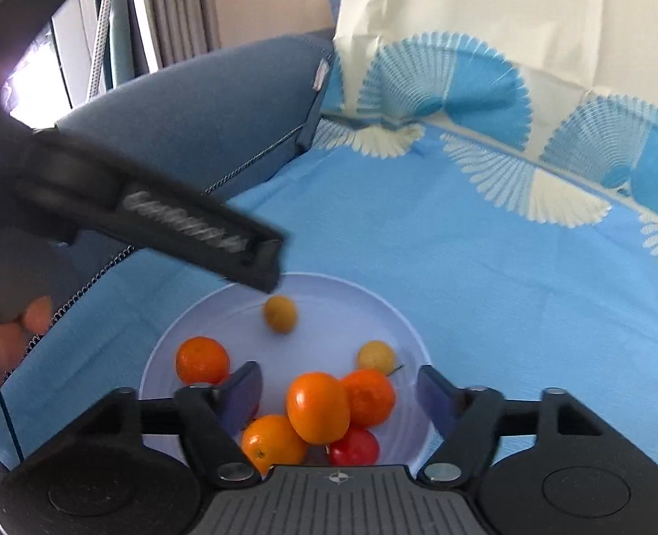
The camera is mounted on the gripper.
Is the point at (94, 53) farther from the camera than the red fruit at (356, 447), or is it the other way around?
The point at (94, 53).
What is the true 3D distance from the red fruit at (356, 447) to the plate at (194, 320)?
147 millimeters.
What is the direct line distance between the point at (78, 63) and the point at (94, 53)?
343 millimeters.
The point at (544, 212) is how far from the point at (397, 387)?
291 millimeters.
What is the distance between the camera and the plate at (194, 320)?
245 millimeters.
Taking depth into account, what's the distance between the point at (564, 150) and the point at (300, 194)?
354 millimeters.
